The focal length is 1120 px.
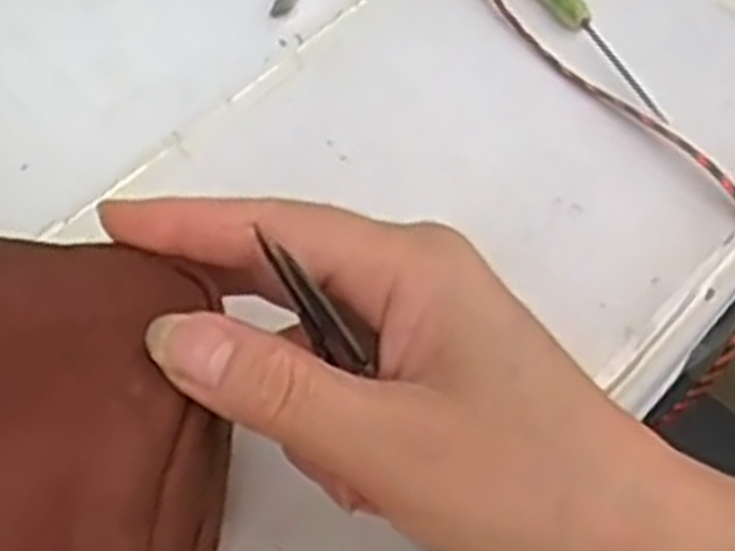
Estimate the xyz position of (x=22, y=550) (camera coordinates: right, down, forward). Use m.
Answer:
(-0.070, 0.056, 0.226)

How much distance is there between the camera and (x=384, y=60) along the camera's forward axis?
39.4 cm

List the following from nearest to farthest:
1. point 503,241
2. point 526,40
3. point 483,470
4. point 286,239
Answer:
point 483,470 → point 286,239 → point 503,241 → point 526,40

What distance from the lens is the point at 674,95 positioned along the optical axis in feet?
1.272

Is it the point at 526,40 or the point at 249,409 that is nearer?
the point at 249,409

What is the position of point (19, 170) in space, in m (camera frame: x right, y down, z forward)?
(-0.115, -0.034, 0.359)

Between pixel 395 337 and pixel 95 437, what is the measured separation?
69mm

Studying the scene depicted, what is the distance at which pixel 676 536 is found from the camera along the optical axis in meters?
0.244

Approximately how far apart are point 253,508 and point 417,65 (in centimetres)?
17.0

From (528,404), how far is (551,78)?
18.7cm

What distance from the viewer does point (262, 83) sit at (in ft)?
1.267

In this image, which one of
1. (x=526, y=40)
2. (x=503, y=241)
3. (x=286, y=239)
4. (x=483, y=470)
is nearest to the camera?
(x=483, y=470)

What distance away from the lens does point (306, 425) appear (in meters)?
0.241

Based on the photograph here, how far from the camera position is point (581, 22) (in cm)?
40.4

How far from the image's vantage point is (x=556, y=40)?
0.405 m

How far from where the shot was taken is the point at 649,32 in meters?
0.403

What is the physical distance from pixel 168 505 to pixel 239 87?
181 millimetres

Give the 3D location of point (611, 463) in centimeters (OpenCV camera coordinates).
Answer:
(5.0, 3.9, 24.3)

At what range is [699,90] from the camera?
0.393 m

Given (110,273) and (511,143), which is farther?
(511,143)

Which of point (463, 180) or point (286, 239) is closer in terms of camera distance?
point (286, 239)

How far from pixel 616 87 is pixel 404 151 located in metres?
0.078

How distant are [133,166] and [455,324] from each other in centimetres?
16.2
